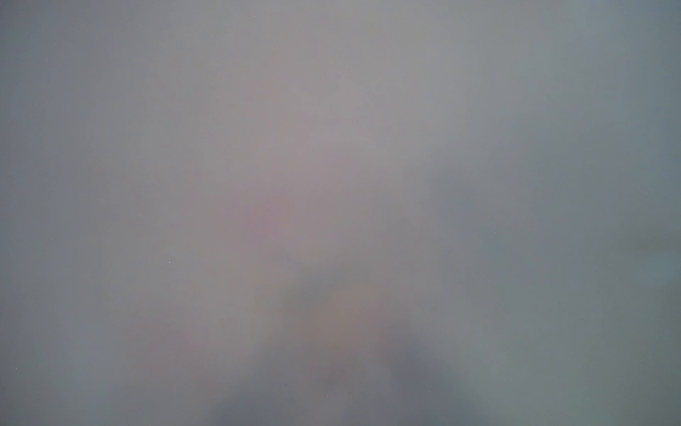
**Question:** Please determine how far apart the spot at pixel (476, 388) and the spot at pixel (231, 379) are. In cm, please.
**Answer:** 11.1 centimeters

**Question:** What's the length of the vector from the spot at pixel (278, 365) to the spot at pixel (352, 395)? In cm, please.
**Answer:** Estimated: 5.2 centimeters.

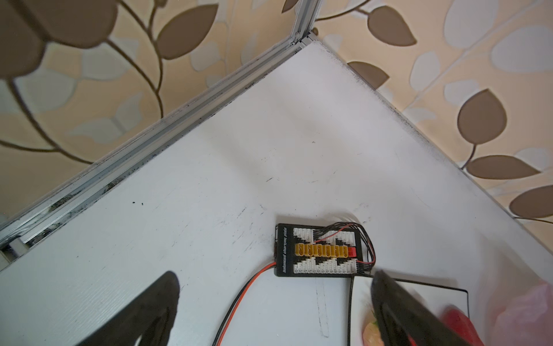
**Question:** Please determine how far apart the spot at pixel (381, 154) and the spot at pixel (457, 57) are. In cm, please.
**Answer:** 21.0 centimeters

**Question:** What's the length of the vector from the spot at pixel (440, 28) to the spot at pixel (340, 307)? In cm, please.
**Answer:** Estimated: 48.4 centimeters.

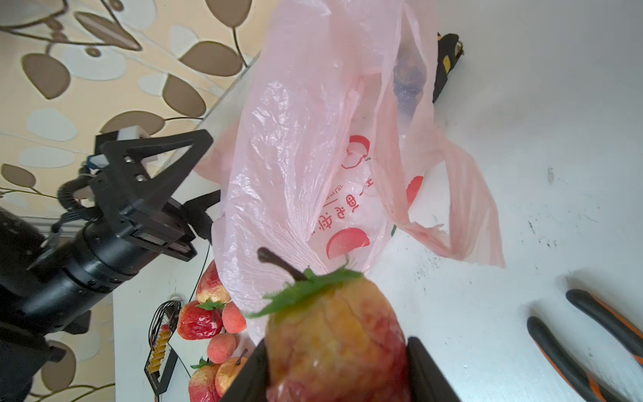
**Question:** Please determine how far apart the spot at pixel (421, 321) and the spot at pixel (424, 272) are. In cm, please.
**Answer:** 4.6 centimeters

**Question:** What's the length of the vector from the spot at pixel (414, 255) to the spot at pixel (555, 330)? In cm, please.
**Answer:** Estimated: 12.3 centimeters.

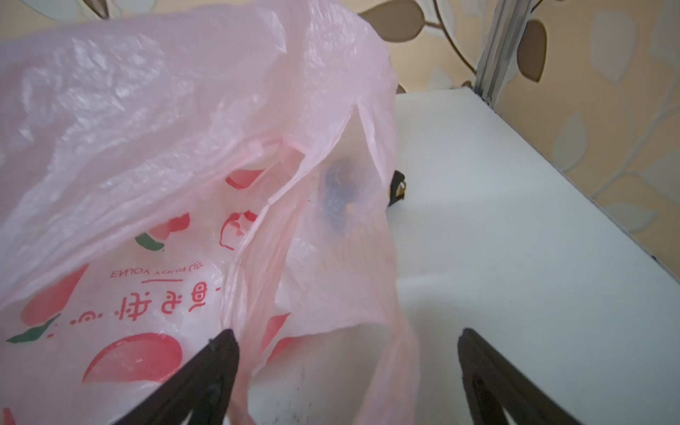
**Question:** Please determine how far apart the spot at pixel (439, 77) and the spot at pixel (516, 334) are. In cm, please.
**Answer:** 41.4 centimeters

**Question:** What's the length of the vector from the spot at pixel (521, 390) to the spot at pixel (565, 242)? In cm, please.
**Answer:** Estimated: 20.0 centimeters.

